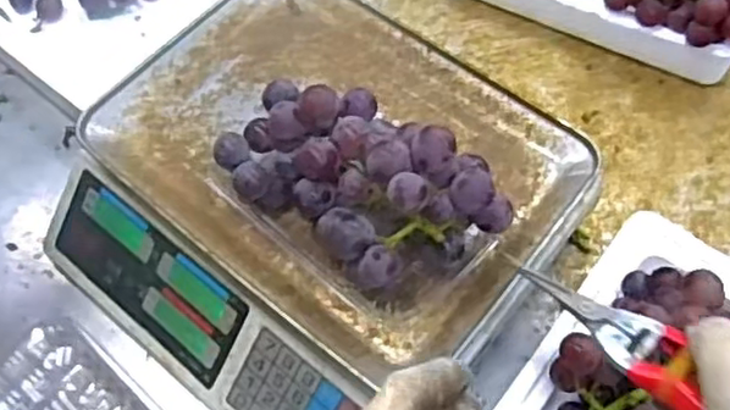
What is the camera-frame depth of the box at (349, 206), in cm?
50.5
